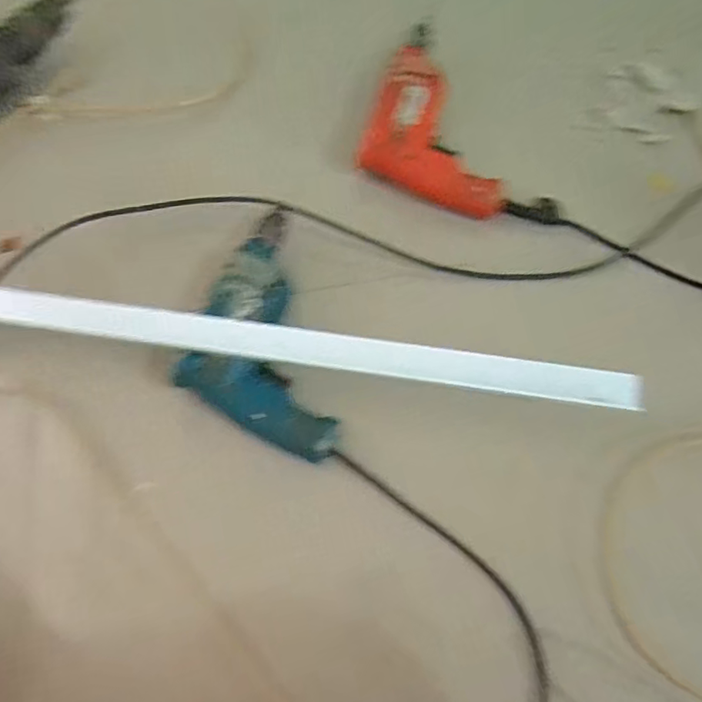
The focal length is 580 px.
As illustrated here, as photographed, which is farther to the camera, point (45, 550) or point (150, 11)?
point (150, 11)

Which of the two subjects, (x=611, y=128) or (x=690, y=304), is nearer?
(x=690, y=304)

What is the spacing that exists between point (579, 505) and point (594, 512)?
0.62 inches

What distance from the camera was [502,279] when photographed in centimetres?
64.2

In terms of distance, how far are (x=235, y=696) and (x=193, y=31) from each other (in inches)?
29.11

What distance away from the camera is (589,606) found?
0.51 metres

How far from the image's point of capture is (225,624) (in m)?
0.51

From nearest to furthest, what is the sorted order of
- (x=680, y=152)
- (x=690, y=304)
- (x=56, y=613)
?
1. (x=56, y=613)
2. (x=690, y=304)
3. (x=680, y=152)

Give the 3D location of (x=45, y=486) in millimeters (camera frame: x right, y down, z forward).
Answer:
(-285, 126, 537)

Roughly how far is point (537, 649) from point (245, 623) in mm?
252

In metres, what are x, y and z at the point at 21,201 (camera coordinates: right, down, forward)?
(-0.372, -0.169, 0.651)

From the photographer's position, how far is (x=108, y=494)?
1.753 feet

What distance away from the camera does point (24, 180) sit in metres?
0.65

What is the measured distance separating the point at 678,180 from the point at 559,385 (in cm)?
38.9

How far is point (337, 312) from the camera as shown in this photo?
63.9 centimetres

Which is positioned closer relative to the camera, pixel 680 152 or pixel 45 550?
pixel 45 550

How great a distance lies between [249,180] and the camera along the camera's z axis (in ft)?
2.20

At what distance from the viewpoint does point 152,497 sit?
534 millimetres

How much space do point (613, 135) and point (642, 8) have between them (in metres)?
0.40

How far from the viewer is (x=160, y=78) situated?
71.6 centimetres

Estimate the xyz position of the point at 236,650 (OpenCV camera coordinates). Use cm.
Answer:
(-9.9, 26.0, 50.1)

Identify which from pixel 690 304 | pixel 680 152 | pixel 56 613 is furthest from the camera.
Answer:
pixel 680 152

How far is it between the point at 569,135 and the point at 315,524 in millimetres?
598
